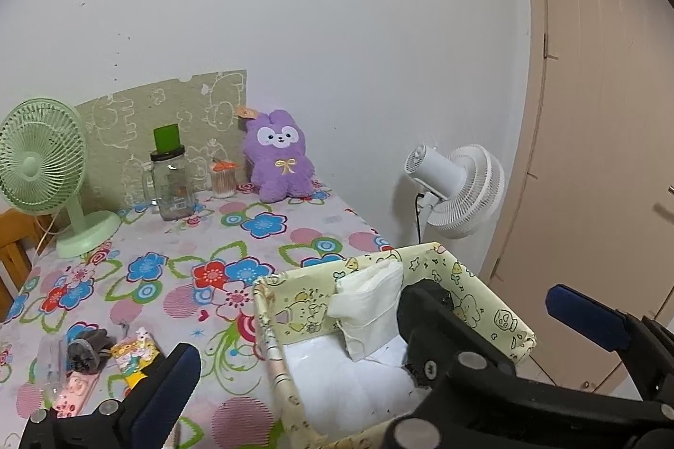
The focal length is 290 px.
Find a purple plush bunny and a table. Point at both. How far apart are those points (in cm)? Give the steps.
Purple plush bunny: at (280, 157), depth ≈ 57.4 cm
Table: at (241, 263), depth ≈ 42.4 cm
Offset across the image ≈ 22.3 cm
Depth offset = 57.4 - 42.4 = 15.0 cm
Straight-line distance = sqrt(offset across the image^2 + depth offset^2) = sqrt(22.3^2 + 15.0^2) = 26.9 cm
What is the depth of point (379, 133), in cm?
76.4
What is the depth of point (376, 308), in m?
0.253
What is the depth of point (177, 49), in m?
0.453
